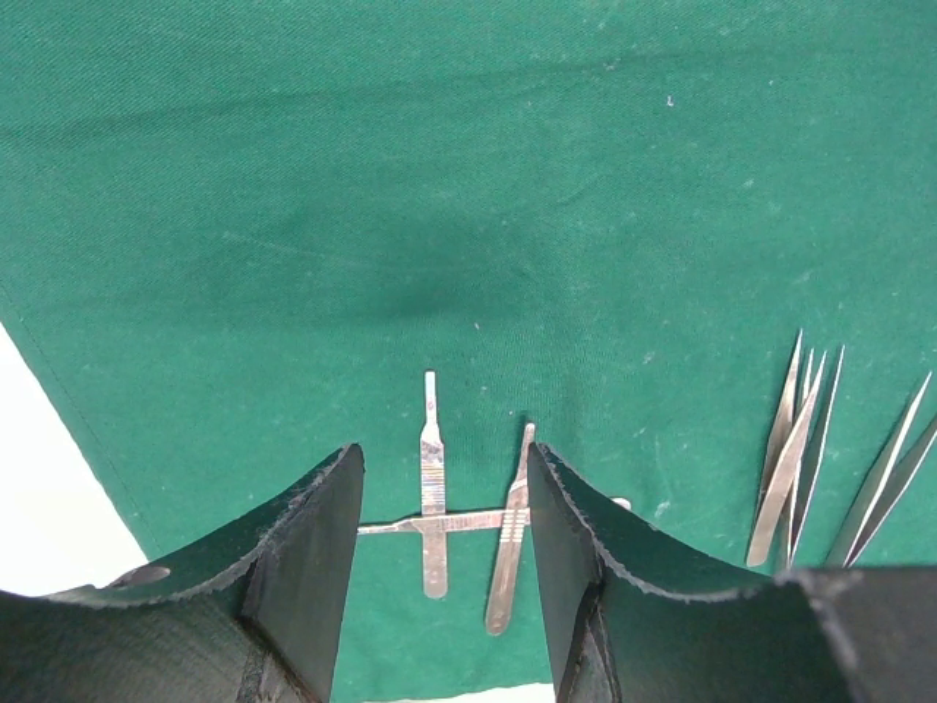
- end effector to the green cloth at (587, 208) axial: 0.08 m
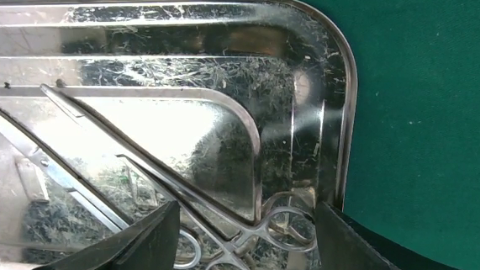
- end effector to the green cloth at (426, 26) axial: 0.03 m
